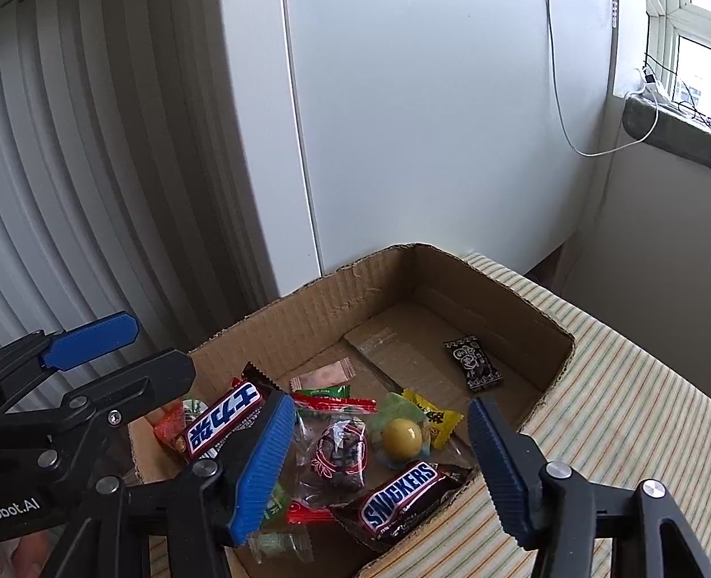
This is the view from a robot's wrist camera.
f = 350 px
1. Is the spot at pixel (x=310, y=366) nearer the camera than the spot at pixel (x=180, y=440), or is it the reverse? Answer in a sentence.
The spot at pixel (x=180, y=440) is in front.
2. What's the distance to the spot at pixel (x=504, y=366) from the camera position? Tell me briefly.
24 centimeters from the camera.
3. How much deeper does the spot at pixel (x=461, y=465) sit in the image than the spot at pixel (x=238, y=63)? Tell me briefly.
Close to 4 centimeters.
4. Report the depth value at the spot at pixel (x=177, y=410). Answer in a sentence.
The camera is 21 centimeters from the spot at pixel (x=177, y=410).
5. What's the distance to the spot at pixel (x=364, y=86) from the camera position? Answer in a sentence.
Its depth is about 21 centimeters.
6. Estimate, in the real 3D scene, the distance from the spot at pixel (x=177, y=410) to the spot at pixel (x=461, y=465). Answer in a sentence.
That's roughly 19 centimeters.
7. How far apart are the spot at pixel (x=180, y=440) and the spot at pixel (x=504, y=366) in real space, point to point? Tell me briefly.
Estimated: 24 centimeters.
